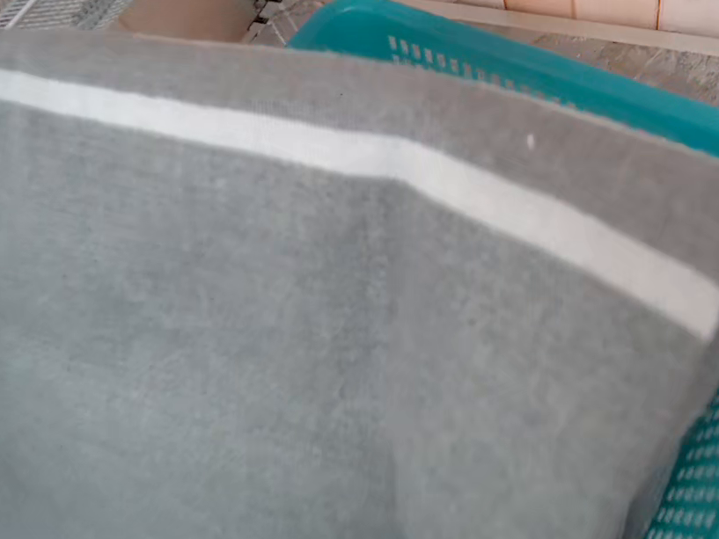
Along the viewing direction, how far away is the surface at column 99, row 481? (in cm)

Around 14.4 cm.

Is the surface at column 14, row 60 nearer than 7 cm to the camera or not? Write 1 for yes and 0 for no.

0

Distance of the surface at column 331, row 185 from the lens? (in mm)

Around 96 mm.

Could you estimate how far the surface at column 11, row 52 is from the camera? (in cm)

Around 13.3 cm.

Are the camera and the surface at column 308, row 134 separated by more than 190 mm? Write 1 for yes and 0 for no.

0

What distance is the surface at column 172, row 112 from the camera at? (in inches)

Around 4.4 in.

